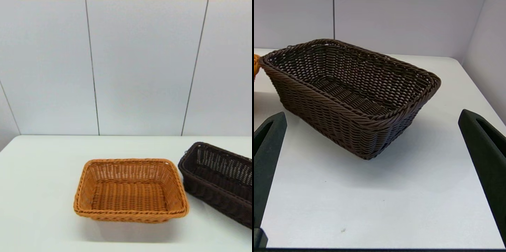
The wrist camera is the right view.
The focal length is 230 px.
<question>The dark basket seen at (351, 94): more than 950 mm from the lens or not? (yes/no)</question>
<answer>no</answer>
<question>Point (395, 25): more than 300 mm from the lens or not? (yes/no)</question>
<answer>yes</answer>
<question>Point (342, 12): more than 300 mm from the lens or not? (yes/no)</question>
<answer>yes</answer>
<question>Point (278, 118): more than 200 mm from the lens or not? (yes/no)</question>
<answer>no</answer>
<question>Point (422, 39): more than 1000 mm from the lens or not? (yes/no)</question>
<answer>no</answer>
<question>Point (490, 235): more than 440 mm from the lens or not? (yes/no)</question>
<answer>no</answer>
